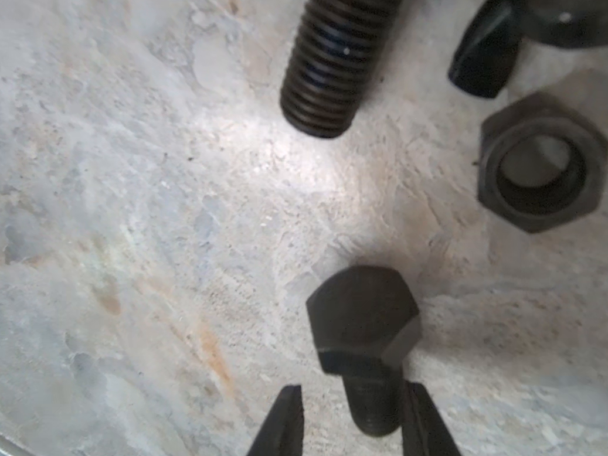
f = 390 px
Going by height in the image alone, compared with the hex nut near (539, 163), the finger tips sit lower.
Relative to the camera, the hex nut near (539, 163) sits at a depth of 8 cm.
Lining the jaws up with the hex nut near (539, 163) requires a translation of 4 cm to the right and 6 cm up.
